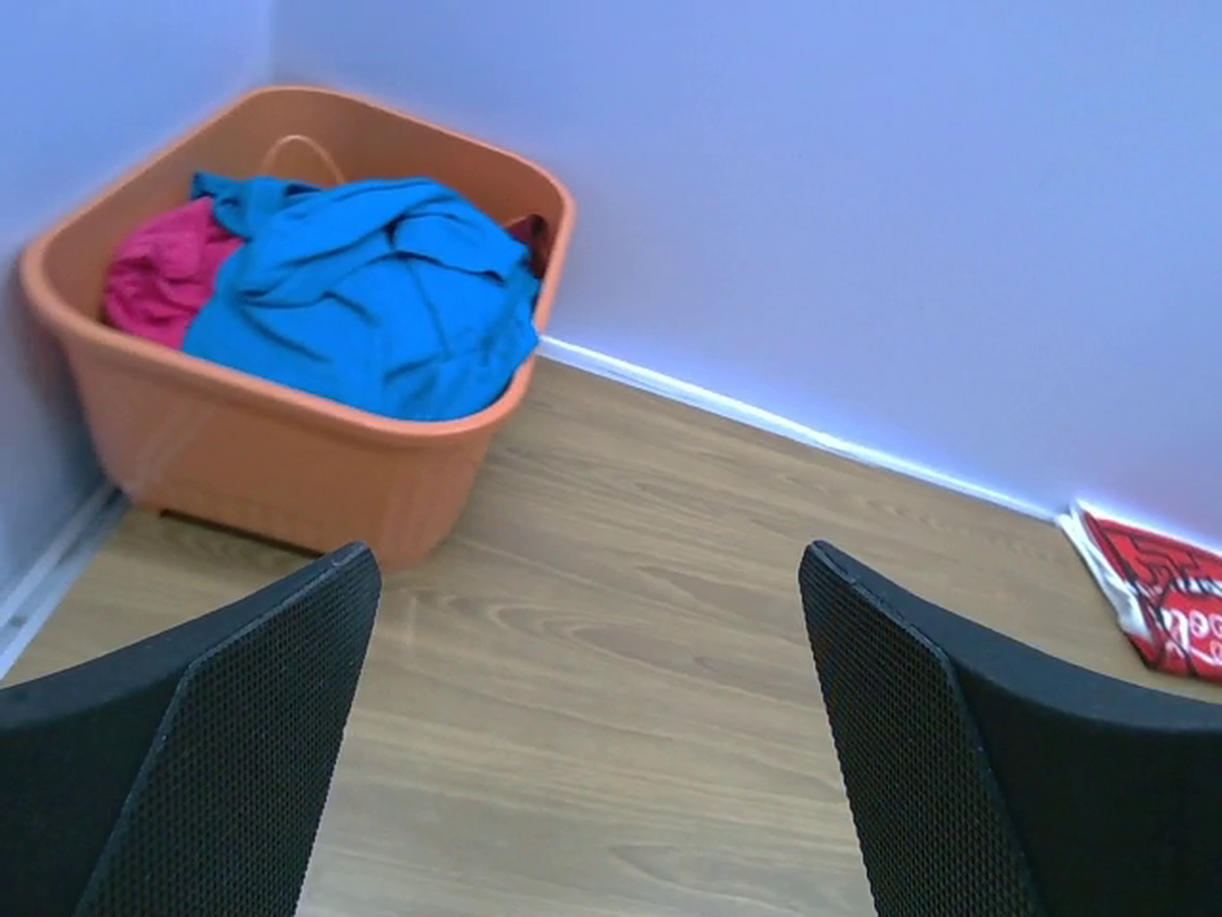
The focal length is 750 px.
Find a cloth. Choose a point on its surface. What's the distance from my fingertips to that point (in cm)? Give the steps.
Where the fingertips would meet: at (583, 562), depth ≈ 14.9 cm
Cloth: at (379, 297), depth ≈ 50.4 cm
Forward = object depth − fingertip depth = 50.4 − 14.9 = 35.5 cm
Right of the fingertips ≈ -15.4 cm
Down from the fingertips ≈ -13.4 cm
Distance = √(forward² + right² + down²) = √(35.5² + (-15.4)² + (-13.4)²) = 41.0 cm
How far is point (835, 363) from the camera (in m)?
0.781
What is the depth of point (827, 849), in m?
0.498
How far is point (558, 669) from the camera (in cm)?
52.3
